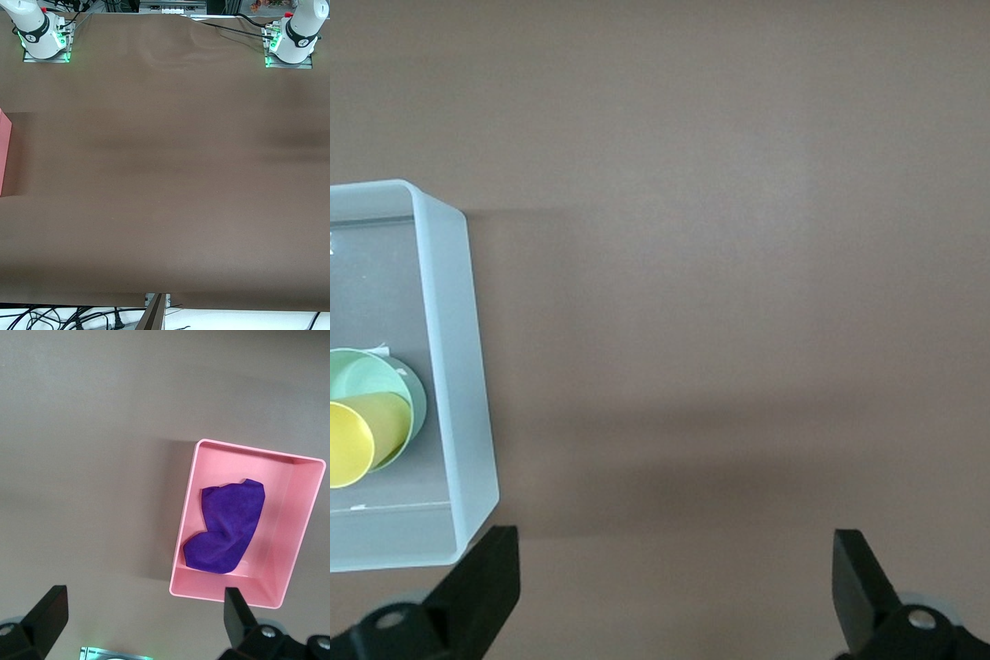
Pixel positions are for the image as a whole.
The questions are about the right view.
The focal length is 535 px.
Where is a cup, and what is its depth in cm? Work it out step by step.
Position in the image: (330, 443)
Endpoints: (341, 398), (356, 481)
Size in the image = sqrt((356 - 341)**2 + (481 - 398)**2) = 84 px
Real size ~ 7.0 cm
Depth = focal length * real size / size in the image = 535 * 7.0 / 84 = 44.6 cm
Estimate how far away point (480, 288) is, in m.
0.53
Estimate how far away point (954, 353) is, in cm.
53.1
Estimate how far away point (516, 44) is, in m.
0.50
